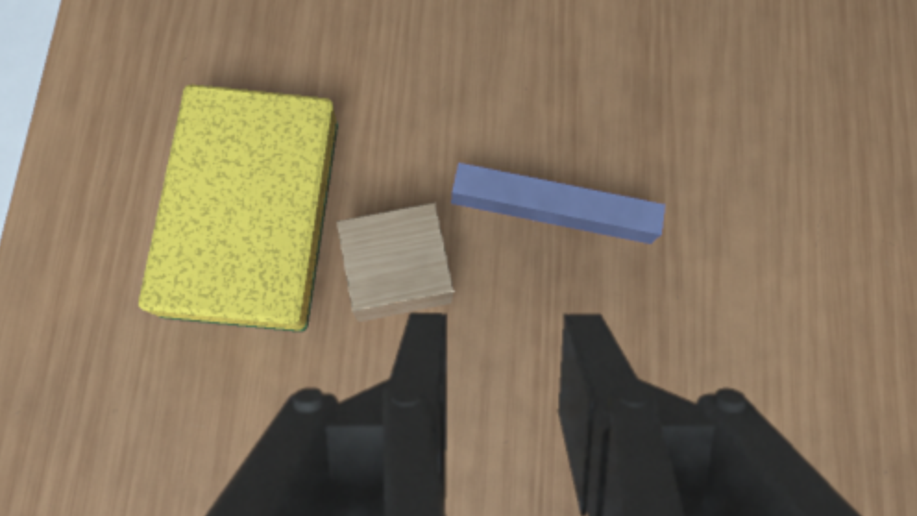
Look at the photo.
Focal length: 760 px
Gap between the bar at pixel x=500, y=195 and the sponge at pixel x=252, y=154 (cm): 5.4 centimeters
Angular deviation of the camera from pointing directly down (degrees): 13°
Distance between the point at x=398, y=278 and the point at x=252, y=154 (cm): 8.0 centimeters
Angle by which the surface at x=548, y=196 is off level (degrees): 0°
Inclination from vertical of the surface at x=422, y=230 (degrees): 90°
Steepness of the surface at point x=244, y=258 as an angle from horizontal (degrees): 0°
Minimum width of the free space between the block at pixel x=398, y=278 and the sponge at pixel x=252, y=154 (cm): 0.9 centimeters
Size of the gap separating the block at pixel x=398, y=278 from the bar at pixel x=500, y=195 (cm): 1.1 centimeters
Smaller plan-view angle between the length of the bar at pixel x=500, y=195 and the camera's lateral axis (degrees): 11°
